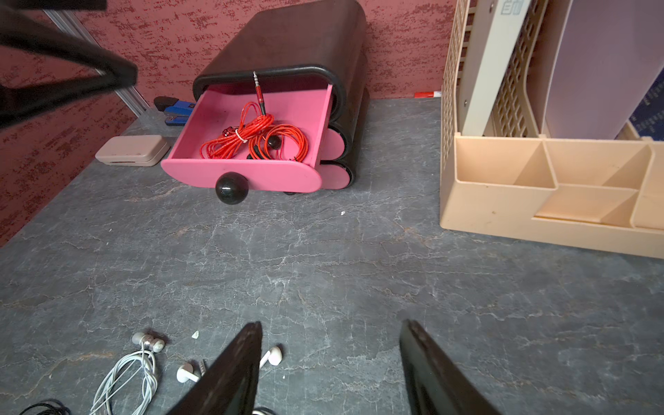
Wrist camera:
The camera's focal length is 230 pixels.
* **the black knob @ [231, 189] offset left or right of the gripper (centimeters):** 9.2 left
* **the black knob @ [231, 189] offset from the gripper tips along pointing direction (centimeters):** 14.0
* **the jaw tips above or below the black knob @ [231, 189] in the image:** below
